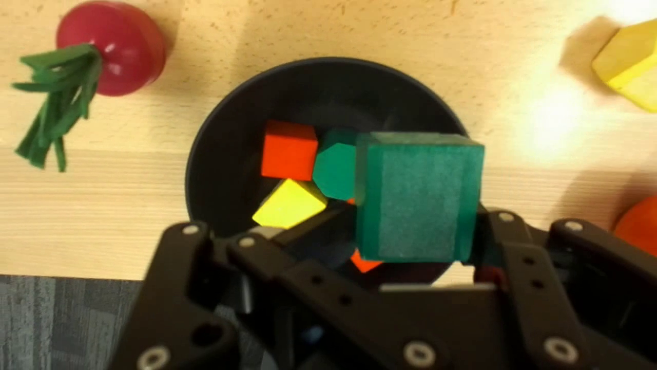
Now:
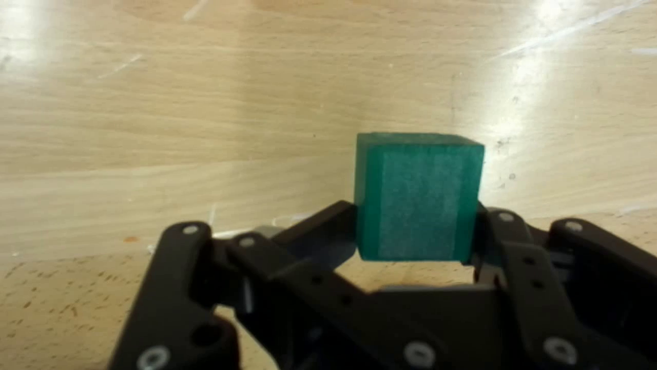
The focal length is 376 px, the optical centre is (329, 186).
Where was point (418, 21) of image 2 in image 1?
out of view
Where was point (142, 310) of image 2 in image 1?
on the gripper
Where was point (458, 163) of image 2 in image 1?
moved
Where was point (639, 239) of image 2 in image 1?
out of view
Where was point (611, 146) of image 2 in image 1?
out of view
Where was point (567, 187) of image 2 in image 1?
out of view
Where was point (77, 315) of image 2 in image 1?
[343, 16]
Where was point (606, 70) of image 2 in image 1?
out of view
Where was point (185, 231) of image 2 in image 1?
on the gripper
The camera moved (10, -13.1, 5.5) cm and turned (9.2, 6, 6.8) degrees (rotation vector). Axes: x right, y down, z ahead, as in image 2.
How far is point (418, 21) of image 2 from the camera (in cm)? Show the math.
Match in image 1: out of view, so can't triangulate
Depth by eye ≈ 16.7 cm
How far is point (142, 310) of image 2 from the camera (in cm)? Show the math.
Match in image 1: it moves with the camera, so can't triangulate
Depth by eye ≈ 8.3 cm
